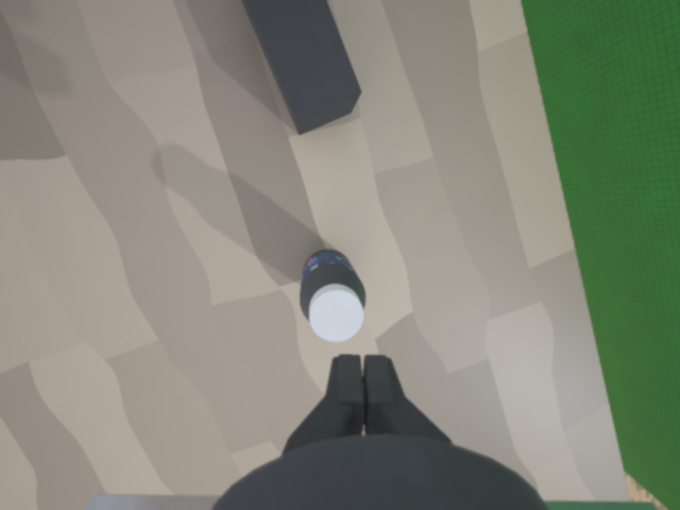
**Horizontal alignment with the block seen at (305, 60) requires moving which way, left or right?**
Left

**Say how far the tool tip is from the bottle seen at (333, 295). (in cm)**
Approximately 6.3 centimeters

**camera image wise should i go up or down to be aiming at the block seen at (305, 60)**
Up

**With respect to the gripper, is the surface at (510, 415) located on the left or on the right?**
Right

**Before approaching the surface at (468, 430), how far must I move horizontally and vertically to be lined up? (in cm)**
Right 11.7 centimeters; down 19.2 centimeters

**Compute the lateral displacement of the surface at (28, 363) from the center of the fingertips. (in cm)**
Left 26.7 centimeters

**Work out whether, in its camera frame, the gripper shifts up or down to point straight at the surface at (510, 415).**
Down

